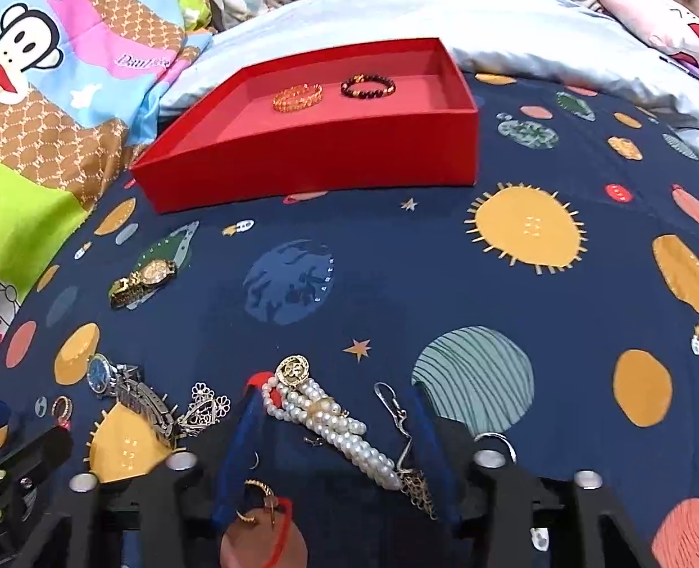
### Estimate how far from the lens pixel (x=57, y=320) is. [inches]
Estimated at 7.9 in.

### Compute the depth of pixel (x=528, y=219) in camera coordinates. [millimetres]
Somewhere near 174 mm.

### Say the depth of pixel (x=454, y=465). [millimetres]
Around 73 mm.

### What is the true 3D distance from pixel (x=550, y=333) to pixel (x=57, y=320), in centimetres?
My estimate is 32.3 cm.

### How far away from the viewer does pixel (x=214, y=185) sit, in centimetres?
I'd say 22.1 cm.

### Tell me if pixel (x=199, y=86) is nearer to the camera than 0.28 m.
no

